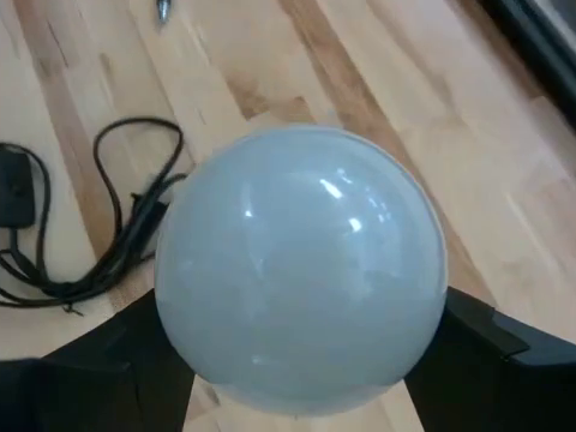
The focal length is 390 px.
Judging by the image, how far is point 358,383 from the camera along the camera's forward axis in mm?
75

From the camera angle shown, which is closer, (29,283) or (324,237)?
(324,237)

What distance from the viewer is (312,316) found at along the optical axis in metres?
0.072

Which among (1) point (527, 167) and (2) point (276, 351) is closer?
(2) point (276, 351)

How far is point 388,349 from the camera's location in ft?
0.245

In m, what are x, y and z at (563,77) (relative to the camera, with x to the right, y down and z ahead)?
(0.181, -0.091, 0.263)

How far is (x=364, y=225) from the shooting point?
7.3 centimetres

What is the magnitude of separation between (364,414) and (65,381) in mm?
235

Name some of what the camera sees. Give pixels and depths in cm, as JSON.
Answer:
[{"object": "frosted-white lightbulb", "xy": [300, 276], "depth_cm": 7.2}]

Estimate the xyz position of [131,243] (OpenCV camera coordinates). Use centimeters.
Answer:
(-10.1, 1.7, 24.8)

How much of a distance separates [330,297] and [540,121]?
27.2 centimetres

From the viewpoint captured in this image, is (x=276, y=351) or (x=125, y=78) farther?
(x=125, y=78)

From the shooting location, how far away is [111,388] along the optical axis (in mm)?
50

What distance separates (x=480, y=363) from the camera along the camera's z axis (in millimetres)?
68

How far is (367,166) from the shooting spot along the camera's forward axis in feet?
0.261

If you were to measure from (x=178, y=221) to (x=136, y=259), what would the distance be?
197mm

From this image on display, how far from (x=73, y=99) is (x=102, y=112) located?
0.029 metres

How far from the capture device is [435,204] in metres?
0.265
